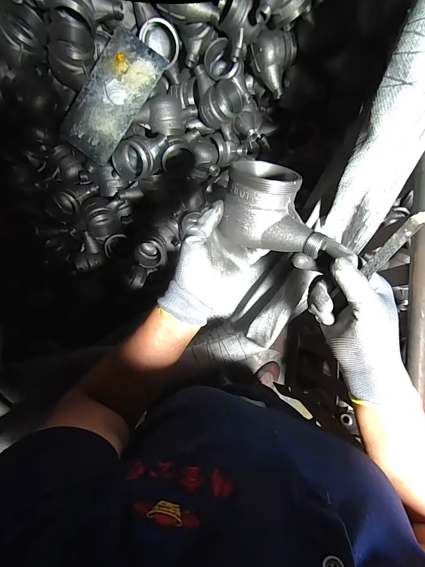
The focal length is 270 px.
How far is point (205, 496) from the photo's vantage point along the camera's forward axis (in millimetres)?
162

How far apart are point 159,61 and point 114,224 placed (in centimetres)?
41.1

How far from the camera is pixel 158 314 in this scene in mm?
317

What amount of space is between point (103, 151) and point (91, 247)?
0.292 metres

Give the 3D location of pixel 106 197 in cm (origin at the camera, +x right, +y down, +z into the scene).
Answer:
(-29.7, -24.1, 76.0)

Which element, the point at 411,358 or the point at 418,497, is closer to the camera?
the point at 418,497

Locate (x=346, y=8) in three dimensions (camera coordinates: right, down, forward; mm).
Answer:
(251, -516, 509)

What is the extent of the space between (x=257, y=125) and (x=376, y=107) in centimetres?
44.6

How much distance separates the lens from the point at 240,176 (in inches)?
10.76

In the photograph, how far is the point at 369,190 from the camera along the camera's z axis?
38.0cm

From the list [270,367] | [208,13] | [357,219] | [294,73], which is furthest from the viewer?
[270,367]

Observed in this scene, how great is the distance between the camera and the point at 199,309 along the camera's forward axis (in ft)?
1.053

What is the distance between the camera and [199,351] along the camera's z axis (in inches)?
17.23

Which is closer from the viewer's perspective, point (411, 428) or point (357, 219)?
point (411, 428)

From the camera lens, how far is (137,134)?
68.0 cm

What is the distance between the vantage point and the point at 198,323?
1.067 ft

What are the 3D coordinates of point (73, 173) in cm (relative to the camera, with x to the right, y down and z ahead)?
(-40.2, -31.6, 78.1)

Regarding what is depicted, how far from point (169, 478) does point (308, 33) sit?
796 millimetres

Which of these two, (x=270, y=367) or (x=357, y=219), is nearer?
(x=357, y=219)

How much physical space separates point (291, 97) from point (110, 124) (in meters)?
0.417

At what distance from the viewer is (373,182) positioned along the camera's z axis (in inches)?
14.70

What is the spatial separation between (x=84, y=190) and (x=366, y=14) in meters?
0.726

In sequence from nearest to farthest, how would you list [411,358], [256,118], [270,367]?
[411,358] < [256,118] < [270,367]
